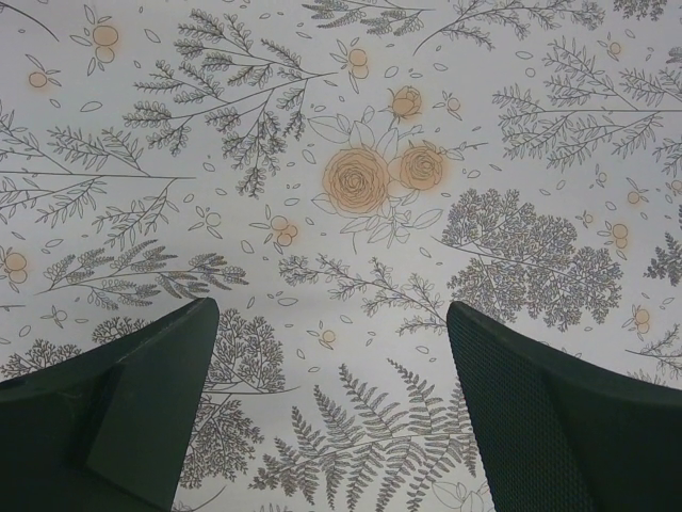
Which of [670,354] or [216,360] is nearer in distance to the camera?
[216,360]

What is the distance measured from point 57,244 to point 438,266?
0.216 metres

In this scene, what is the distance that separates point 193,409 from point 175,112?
16.8cm

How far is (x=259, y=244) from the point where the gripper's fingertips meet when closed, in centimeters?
10.2

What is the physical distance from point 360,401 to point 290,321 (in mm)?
65

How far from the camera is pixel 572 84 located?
26.3 cm

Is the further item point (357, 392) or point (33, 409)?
point (357, 392)

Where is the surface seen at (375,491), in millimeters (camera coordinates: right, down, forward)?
(26, 142, 255)

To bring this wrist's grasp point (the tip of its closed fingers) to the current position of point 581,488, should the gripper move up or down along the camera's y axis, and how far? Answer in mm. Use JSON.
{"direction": "down", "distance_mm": 21}

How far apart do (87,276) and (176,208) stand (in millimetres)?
60

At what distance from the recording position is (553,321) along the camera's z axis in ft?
0.876

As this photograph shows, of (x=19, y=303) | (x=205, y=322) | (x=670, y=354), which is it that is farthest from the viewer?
(x=670, y=354)

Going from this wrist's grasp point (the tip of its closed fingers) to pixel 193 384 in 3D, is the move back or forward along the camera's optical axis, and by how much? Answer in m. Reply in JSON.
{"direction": "back", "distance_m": 0.021}

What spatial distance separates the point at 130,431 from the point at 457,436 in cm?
22.3

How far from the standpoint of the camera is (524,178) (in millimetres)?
260

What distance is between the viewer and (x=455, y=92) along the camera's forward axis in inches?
9.92

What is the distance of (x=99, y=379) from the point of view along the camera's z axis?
0.079 metres

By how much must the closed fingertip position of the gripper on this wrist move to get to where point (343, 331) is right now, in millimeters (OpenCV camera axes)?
(8, 24, 98)

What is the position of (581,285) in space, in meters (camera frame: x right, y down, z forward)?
(0.161, 0.016, 0.269)

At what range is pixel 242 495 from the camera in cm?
24.3

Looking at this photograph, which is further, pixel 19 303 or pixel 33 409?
pixel 19 303

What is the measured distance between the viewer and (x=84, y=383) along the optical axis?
0.076m

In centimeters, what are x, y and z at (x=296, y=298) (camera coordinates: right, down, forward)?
(-2.1, 2.2, 24.3)

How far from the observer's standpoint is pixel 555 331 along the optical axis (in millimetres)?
268

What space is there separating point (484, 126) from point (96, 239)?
9.24 inches

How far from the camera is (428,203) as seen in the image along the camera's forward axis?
0.827 ft

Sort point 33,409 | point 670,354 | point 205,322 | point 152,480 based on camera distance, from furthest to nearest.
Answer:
point 670,354, point 205,322, point 152,480, point 33,409
